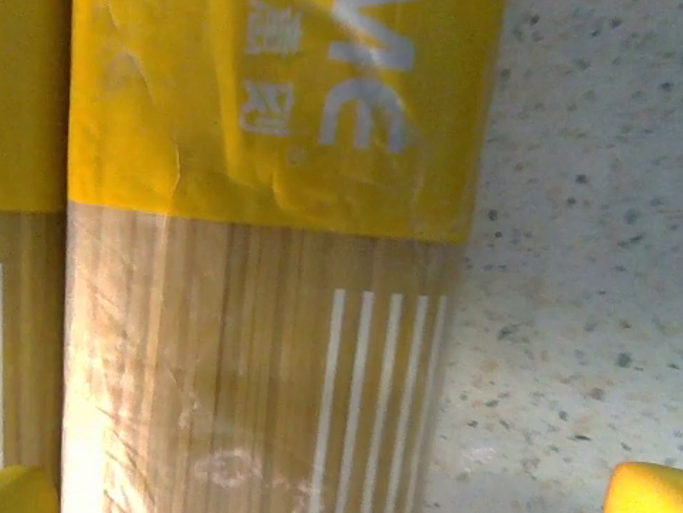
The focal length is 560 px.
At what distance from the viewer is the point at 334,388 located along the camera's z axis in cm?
11.2

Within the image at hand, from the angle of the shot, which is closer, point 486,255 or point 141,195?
point 141,195

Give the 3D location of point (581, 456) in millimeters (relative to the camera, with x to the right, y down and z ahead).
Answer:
(59, 49, 135)

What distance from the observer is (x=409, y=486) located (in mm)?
126

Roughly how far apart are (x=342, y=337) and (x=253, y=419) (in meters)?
0.025

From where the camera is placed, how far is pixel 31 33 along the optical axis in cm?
11.0

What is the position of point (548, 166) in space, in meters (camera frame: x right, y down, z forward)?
(0.046, -0.020, 0.126)

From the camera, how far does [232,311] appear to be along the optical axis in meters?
0.106

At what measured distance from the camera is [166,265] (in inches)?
4.15

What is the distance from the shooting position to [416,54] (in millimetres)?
101

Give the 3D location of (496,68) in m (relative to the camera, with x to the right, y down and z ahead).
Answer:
(0.033, -0.040, 0.122)

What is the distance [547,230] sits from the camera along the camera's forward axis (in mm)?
128

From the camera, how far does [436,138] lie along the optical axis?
10.7 centimetres

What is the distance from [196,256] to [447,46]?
0.198ft

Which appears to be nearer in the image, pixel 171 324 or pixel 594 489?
pixel 171 324

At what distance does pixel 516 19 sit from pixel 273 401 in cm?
9.5

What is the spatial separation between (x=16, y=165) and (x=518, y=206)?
108 mm

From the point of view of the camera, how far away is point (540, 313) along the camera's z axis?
0.428 ft

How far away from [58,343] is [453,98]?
0.328 ft

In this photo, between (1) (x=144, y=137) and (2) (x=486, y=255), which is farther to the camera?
(2) (x=486, y=255)

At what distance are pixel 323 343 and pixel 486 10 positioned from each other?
0.071 m
